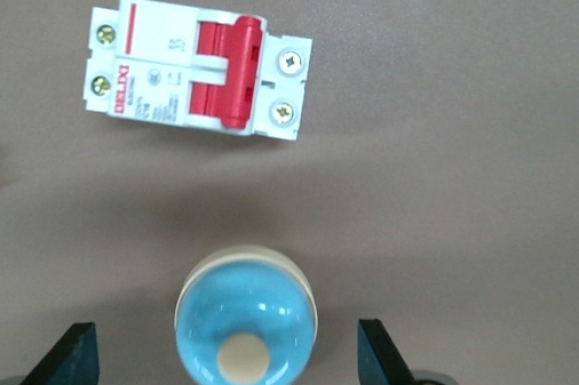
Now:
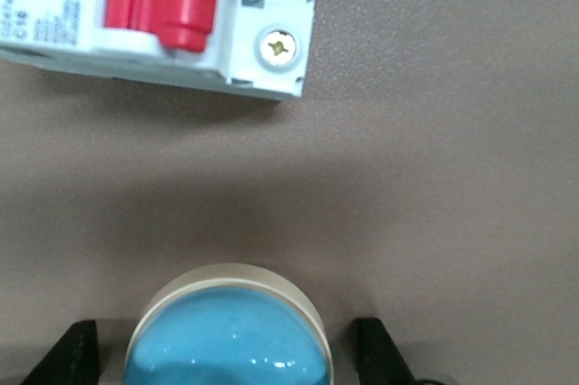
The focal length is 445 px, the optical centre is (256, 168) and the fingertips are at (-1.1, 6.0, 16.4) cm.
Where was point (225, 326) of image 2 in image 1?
[245, 284]
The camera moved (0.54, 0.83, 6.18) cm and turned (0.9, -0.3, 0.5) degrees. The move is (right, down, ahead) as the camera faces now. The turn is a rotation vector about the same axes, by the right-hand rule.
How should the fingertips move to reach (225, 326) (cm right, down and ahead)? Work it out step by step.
Match in image 1: (245, 284)
Lens distortion: small
With the camera's turn undone = (245, 284) rotated by (-0.9, 0.3, -0.5) degrees = (248, 292)
Parallax in y = 292 − 326 = -34 px
Pixels from centre = 292 − 168 = 124 px
Depth = (focal length × move down − pixels from centre × move ahead) ÷ parallax = (445 × 0.83 − 124 × 6.18) ÷ (-34) = (369.35 − 766.32) ÷ (-34) = -396.97 ÷ (-34) = 11.7 cm
Right of the camera = (x − centre x) × depth ÷ focal length = (225 − 256) × 11.7 ÷ 445 = -0.8 cm
Down from the camera = (y − centre y) × depth ÷ focal length = (326 − 168) × 11.7 ÷ 445 = 4.2 cm
From the fingertips = (right, down, depth) − fingertips = (-0.8, 4.2, 11.7) − (-1.1, 6.0, 16.4) = (0.3, -1.8, -4.7) cm
Between the fingers? no
